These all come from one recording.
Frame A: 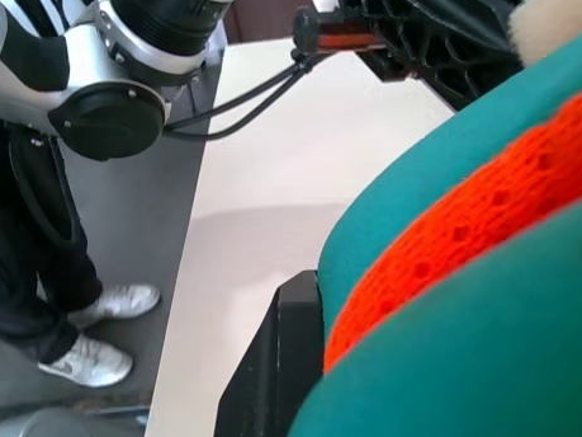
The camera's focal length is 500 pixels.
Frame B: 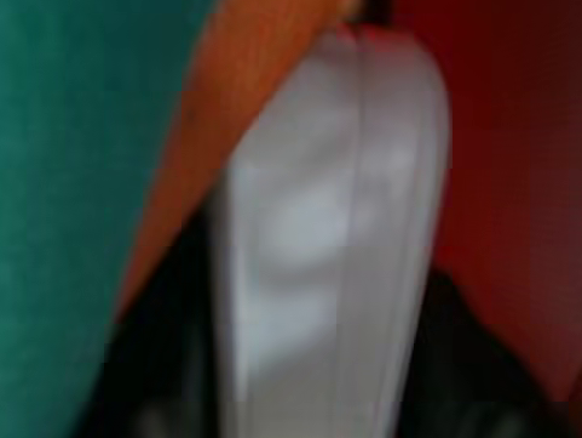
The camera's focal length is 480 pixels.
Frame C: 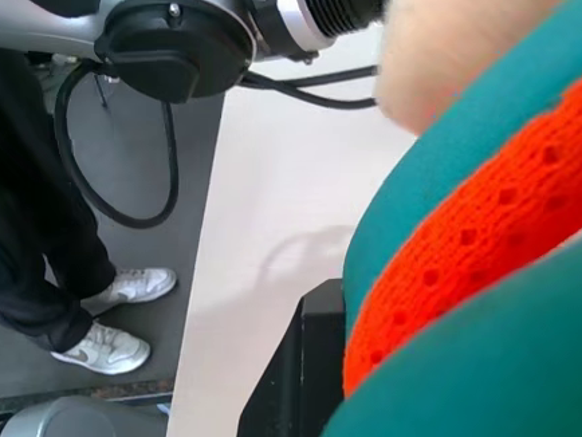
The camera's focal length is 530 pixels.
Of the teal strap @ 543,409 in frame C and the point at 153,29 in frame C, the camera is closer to the teal strap @ 543,409 in frame C.
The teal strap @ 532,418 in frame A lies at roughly 50 mm from the camera.
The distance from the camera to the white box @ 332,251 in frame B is 61 mm.
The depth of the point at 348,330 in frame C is 70 mm.
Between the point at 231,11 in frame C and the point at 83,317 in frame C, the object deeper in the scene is the point at 83,317 in frame C.
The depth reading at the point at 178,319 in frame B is 63 mm.
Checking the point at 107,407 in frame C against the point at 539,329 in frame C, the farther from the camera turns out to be the point at 107,407 in frame C.
